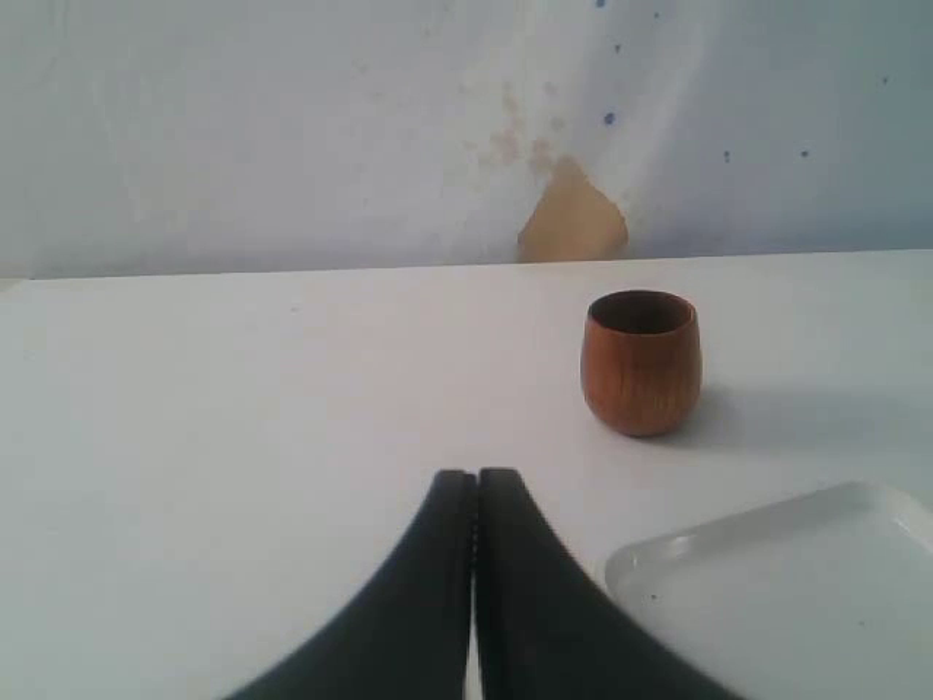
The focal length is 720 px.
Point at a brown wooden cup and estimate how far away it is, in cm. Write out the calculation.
Location: (639, 360)
Opposite edges: (640, 290), (640, 435)
Size in pixels = 435 - 290 = 145 px
Real size: about 9.0 cm
Distance = focal length * real size / size in pixels = 720 * 9.0 / 145 = 44.7 cm
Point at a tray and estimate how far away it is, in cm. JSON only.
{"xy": [798, 597], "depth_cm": 33.9}
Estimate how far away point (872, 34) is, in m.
0.588
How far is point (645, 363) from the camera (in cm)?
41.3
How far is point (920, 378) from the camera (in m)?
0.480
